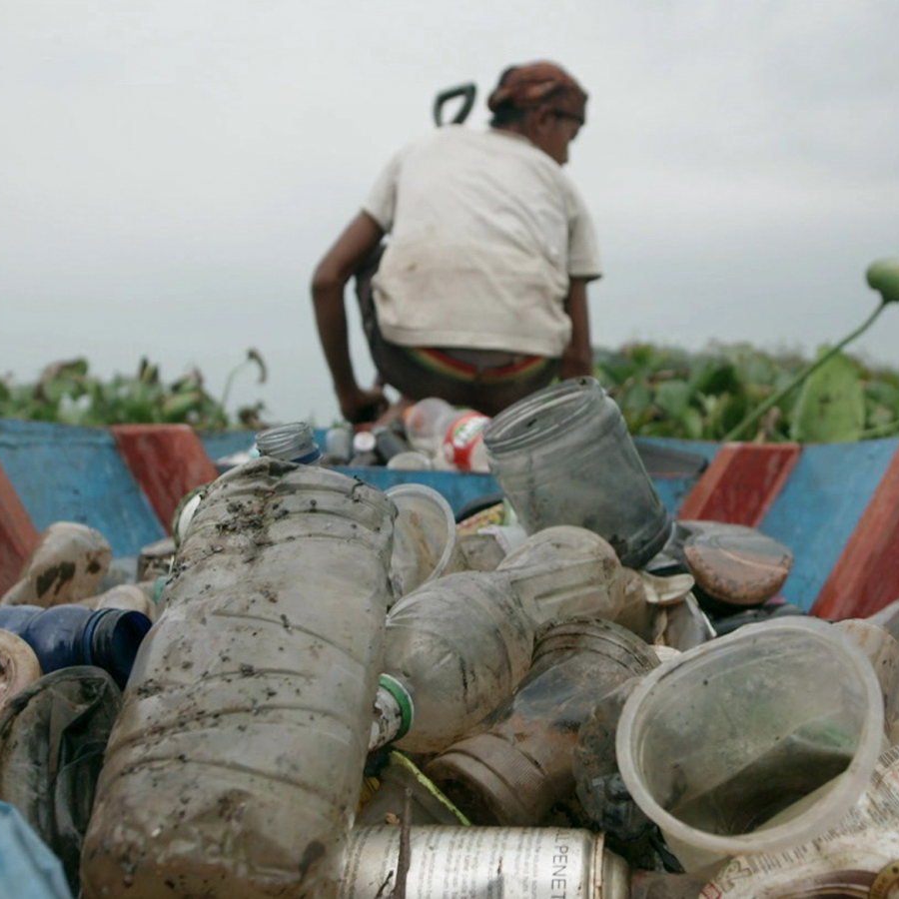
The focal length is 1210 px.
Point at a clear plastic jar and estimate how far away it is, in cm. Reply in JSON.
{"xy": [577, 469], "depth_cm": 85.7}
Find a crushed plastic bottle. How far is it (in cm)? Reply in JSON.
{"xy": [499, 629], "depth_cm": 63.2}
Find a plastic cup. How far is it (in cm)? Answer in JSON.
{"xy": [751, 739], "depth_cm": 50.0}
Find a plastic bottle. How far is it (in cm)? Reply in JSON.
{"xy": [26, 621], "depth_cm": 63.0}
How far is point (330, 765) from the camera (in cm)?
46.0
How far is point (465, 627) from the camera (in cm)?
61.7
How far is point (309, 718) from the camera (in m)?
0.466
